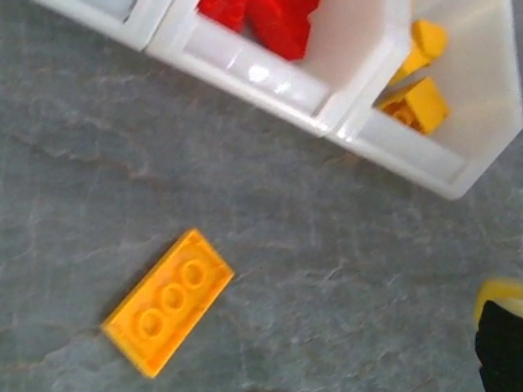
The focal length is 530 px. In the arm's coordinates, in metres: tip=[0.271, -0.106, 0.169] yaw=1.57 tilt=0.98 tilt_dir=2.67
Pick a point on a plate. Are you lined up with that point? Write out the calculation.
Plate: pixel (167, 299)
Going straight down, the gripper lands at: (3, 339)
Gap right in the picture ≈ 0.070 m
Gap up in the picture ≈ 0.018 m
Picture right, in the arm's axes = (cos(yaw), sin(yaw)) = (cos(1.57), sin(1.57)) = (0.001, 1.000)
Picture up, in the arm's axes = (-sin(yaw), cos(yaw)) = (-1.000, 0.001)
Move = gap right * picture right + gap up * picture up = 0.070 * (0.001, 1.000) + 0.018 * (-1.000, 0.001) = (-0.018, 0.070) m
New position = tip + move = (0.271, -0.106) + (-0.018, 0.070) = (0.253, -0.036) m
Distance to move = sqrt((-0.018)^2 + 0.070^2) = 0.072 m
Lined up (within 0.02 m)? 0.072 >= 0.02, so no
